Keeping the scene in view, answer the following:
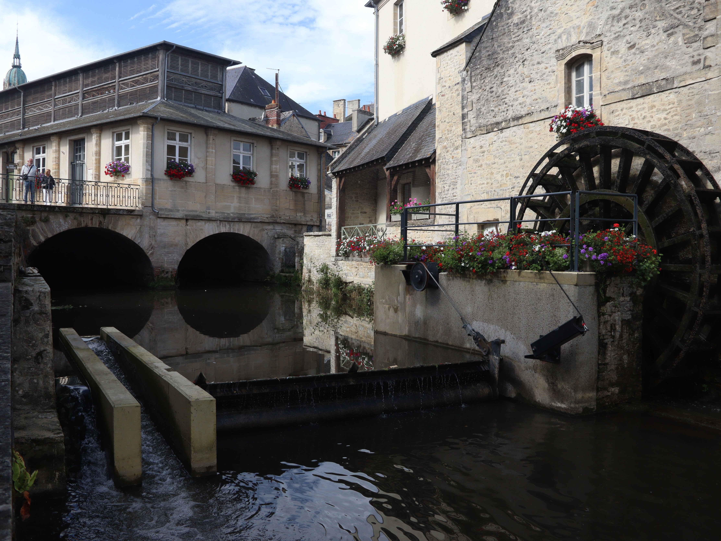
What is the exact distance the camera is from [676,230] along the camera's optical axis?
765 cm

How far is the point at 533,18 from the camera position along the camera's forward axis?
10.1 meters

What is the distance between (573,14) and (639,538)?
8254 millimetres

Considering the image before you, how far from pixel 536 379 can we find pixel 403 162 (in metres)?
9.12

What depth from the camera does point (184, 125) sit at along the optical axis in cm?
1981

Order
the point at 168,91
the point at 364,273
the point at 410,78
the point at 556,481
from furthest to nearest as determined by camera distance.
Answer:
1. the point at 168,91
2. the point at 410,78
3. the point at 364,273
4. the point at 556,481

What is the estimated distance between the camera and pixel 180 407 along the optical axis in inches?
185

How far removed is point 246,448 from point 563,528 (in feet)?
8.66

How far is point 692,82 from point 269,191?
16.3 metres

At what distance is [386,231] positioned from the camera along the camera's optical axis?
1590cm

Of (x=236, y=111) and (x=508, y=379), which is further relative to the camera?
(x=236, y=111)

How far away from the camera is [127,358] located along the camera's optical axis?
686 centimetres

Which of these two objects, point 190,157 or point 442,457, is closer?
point 442,457

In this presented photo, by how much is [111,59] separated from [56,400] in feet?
65.4

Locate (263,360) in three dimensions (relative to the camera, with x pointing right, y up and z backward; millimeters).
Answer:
(-1494, -1384, -9141)

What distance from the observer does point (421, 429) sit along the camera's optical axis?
5.75 m

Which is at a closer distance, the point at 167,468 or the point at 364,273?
the point at 167,468

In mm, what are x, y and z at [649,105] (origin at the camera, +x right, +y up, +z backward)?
(3995, 2277, -8269)

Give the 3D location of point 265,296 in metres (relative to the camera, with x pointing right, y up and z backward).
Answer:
(-2.89, -0.79, -17.94)

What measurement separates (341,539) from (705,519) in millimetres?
2399

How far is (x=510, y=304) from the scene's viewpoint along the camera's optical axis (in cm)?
717

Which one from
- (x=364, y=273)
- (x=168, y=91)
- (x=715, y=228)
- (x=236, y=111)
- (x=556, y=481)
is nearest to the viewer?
(x=556, y=481)

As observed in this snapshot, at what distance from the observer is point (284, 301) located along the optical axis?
1648cm
